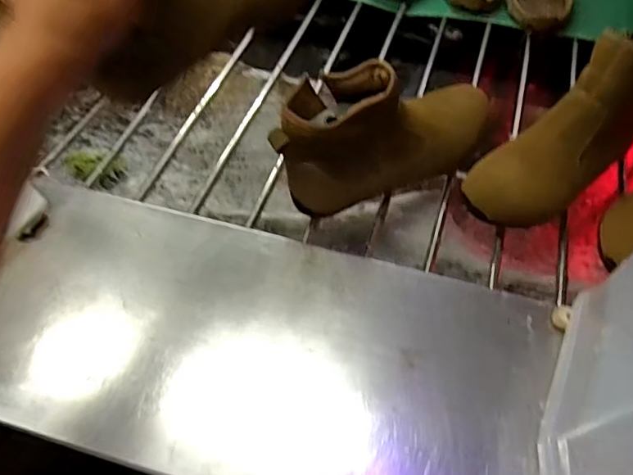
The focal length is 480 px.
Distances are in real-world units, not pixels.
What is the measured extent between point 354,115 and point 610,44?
27.5 centimetres

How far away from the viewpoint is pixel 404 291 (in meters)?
0.470

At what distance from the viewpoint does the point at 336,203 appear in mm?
549

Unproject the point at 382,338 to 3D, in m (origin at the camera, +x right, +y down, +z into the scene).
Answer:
(0.062, 0.094, 0.448)

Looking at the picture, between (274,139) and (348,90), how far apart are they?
0.292 ft

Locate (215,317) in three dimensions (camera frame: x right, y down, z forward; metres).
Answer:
(-0.095, 0.076, 0.470)

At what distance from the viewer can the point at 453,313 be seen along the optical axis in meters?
0.455

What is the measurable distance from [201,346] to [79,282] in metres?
0.147

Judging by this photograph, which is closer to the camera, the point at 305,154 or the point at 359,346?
the point at 359,346

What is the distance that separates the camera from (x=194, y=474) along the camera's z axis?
391 mm

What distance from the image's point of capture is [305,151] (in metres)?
0.486

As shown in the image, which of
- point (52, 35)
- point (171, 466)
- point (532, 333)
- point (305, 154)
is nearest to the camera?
point (52, 35)

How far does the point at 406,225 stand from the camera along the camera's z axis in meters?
0.642

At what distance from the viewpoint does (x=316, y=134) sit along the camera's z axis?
46.8 cm

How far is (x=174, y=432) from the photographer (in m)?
0.412

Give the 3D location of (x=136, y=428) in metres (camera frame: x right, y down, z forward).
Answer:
(-0.150, 0.160, 0.416)

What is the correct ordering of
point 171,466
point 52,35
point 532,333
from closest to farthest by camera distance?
point 52,35 → point 171,466 → point 532,333

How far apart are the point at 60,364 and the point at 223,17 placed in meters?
0.343

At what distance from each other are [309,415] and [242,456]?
0.061 m

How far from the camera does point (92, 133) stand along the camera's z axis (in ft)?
3.012

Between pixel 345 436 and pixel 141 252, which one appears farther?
pixel 141 252

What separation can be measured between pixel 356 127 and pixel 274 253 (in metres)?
0.152

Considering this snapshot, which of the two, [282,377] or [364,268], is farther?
[364,268]
